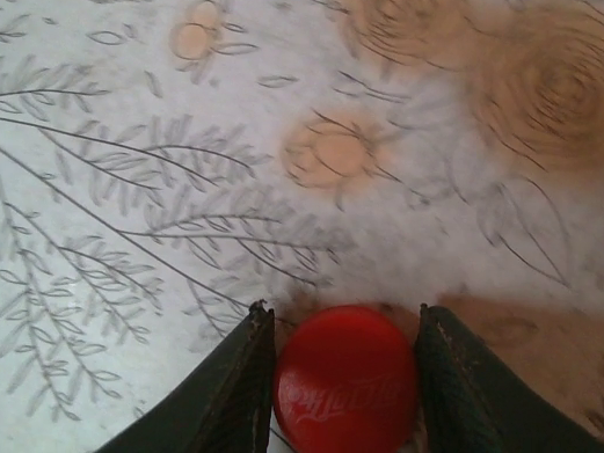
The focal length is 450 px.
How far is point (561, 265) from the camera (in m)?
0.10
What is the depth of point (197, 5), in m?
0.11
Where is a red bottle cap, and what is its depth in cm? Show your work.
Pixel: (346, 371)
Opposite edges: (275, 380), (416, 380)
Size in pixels = 416 − 275 = 141 px
Actual size ≈ 2.8 cm
Distance = focal length × actual size ÷ size in pixels = 450 × 2.8 ÷ 141 = 8.9 cm
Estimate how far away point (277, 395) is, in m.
0.09
